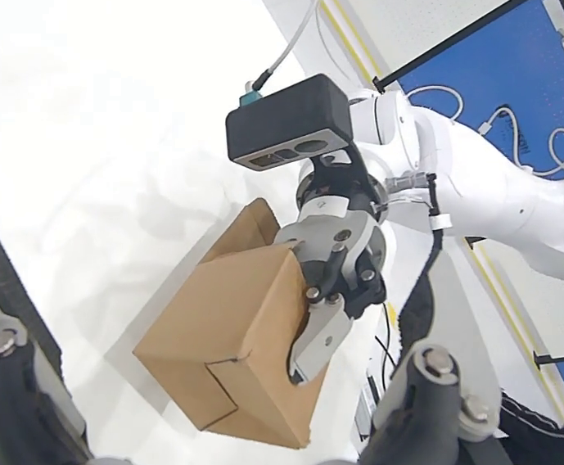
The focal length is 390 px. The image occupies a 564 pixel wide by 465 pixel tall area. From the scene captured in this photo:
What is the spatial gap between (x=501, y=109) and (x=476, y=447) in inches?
124.19

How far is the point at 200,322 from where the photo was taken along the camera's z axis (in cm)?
21.4

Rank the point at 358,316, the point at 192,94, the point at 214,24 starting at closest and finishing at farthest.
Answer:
the point at 358,316, the point at 192,94, the point at 214,24

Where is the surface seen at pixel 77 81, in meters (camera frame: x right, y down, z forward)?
(-0.166, -0.124, 0.299)

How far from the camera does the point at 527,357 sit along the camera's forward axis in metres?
3.554

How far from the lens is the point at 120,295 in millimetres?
273

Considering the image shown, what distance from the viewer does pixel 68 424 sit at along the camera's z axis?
0.241 feet

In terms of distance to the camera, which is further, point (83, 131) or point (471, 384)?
point (83, 131)

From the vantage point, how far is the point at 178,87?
398 millimetres

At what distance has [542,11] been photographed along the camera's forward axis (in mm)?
2434

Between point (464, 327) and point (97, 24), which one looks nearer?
point (464, 327)

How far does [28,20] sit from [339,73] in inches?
100.95

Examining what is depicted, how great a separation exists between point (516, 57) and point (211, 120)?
2837 mm

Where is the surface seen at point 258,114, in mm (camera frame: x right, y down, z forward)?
(-13, -66, 219)

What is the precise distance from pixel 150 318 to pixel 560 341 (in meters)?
4.068

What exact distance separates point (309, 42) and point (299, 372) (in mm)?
2544

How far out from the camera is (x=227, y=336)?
7.63 inches

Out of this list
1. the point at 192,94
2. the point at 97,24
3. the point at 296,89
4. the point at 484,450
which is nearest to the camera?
the point at 484,450

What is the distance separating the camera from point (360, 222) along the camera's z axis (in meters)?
0.263

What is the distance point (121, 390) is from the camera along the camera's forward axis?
0.828ft

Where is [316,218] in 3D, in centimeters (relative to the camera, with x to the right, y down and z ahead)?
(2.4, -1.0, 28.3)

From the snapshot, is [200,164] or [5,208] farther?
[200,164]

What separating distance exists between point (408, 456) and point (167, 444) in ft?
0.815
